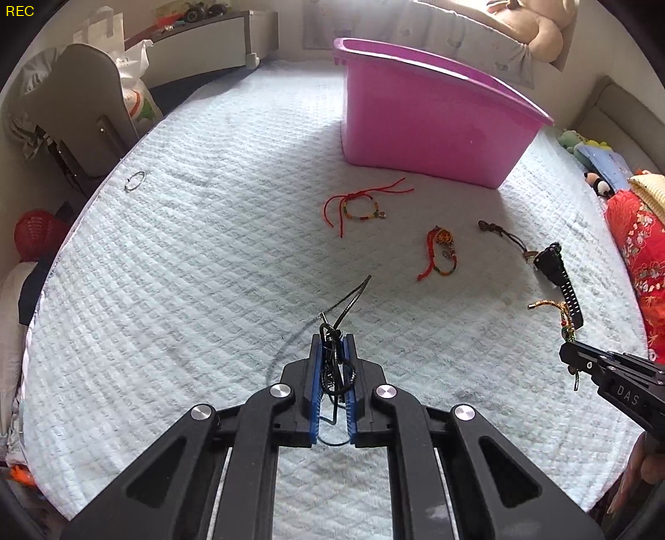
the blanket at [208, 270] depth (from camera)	26 centimeters
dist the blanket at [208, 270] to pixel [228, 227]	6 centimeters
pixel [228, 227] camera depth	29 centimeters
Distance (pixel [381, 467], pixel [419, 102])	40 centimeters
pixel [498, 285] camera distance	27 centimeters
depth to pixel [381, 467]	17 centimeters
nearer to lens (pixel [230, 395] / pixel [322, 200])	pixel [230, 395]
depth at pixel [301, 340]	23 centimeters
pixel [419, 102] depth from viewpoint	26 centimeters
